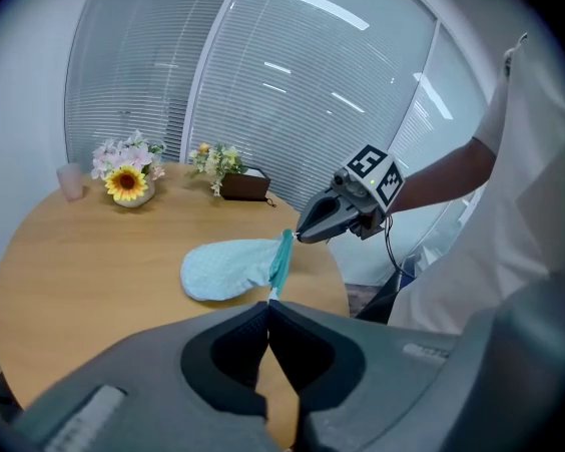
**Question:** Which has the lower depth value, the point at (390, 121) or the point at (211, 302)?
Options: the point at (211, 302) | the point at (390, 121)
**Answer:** the point at (211, 302)

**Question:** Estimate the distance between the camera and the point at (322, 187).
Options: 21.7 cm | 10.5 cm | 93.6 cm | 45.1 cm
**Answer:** 93.6 cm

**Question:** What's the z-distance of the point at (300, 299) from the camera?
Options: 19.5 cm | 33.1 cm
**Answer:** 33.1 cm

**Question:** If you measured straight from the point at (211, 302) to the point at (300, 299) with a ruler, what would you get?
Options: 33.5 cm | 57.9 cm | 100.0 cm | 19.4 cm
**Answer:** 19.4 cm

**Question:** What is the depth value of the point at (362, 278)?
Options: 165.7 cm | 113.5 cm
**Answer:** 165.7 cm

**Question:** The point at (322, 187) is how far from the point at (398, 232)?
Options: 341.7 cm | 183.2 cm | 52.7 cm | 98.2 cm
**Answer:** 98.2 cm

